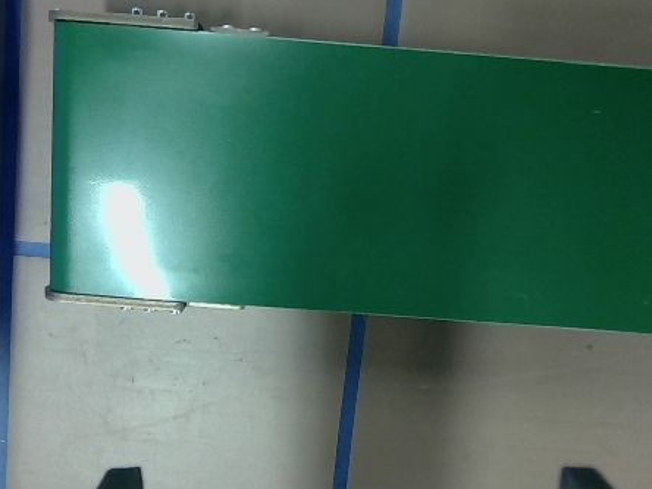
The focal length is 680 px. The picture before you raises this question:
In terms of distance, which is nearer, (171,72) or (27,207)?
(171,72)

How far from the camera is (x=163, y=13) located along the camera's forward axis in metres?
0.364

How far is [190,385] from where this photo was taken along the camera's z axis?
46.6 centimetres

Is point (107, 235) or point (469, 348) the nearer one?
point (107, 235)

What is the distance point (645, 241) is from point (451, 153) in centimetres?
12.2

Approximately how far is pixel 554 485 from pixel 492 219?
226 millimetres

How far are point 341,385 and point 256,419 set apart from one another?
0.064m

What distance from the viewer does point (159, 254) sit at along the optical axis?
1.240 feet

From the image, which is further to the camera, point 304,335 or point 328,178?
point 304,335

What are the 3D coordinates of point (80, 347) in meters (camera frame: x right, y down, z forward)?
(-0.167, 0.070, 0.457)

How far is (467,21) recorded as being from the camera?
0.433 meters

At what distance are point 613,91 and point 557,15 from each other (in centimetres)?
8.8

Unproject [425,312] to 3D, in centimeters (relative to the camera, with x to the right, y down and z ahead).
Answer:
(5.6, 3.8, 39.0)

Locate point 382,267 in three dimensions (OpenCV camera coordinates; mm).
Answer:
(32, 13, 385)

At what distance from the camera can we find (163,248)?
378 millimetres

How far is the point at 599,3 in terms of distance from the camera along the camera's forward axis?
0.436 meters

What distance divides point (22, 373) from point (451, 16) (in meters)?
0.369

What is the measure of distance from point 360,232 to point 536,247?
0.327 ft

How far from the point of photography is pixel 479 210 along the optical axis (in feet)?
1.255

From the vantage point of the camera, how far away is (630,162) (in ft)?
1.254

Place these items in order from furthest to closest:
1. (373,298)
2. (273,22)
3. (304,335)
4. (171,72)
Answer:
(304,335) → (273,22) → (373,298) → (171,72)

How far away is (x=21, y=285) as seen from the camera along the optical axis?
44.8 cm

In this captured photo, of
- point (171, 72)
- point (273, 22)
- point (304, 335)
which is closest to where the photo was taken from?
point (171, 72)
